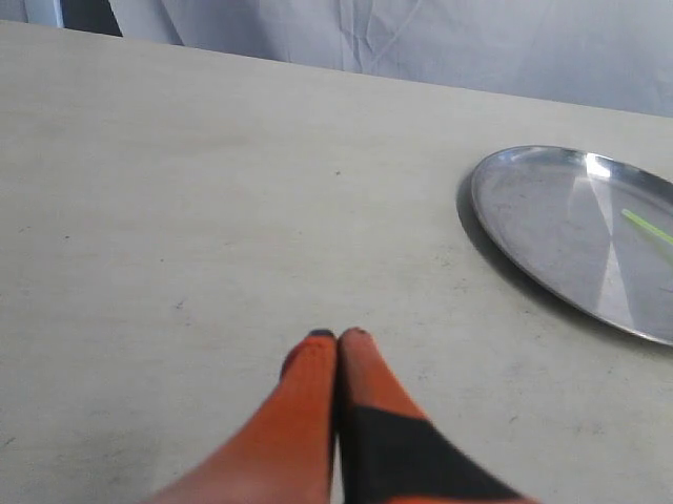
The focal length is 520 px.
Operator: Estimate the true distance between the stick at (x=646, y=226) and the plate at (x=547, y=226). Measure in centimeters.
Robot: I get 9 cm.
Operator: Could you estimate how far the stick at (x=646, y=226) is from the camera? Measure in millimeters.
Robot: Around 423 mm.
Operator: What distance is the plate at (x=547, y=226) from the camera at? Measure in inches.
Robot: Approximately 16 in.
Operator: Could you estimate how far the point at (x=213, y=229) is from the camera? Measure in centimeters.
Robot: Somewhere near 33 cm.
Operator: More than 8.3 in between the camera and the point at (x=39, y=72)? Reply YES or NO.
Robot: YES
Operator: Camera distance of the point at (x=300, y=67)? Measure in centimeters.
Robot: About 55 cm.
